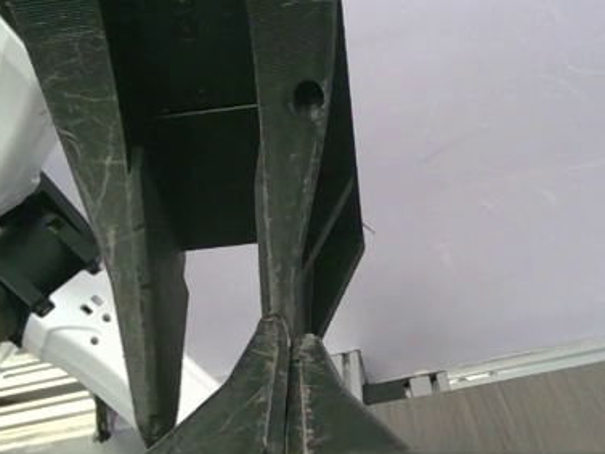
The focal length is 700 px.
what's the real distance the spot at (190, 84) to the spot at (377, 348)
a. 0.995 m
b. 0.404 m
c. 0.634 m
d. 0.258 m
c
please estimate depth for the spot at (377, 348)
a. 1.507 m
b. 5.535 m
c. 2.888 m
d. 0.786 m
d
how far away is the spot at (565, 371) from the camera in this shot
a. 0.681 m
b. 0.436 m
a
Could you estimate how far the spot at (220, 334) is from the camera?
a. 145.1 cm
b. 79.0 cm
b
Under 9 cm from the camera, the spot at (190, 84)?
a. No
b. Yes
a
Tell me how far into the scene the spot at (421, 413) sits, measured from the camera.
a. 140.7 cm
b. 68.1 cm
b
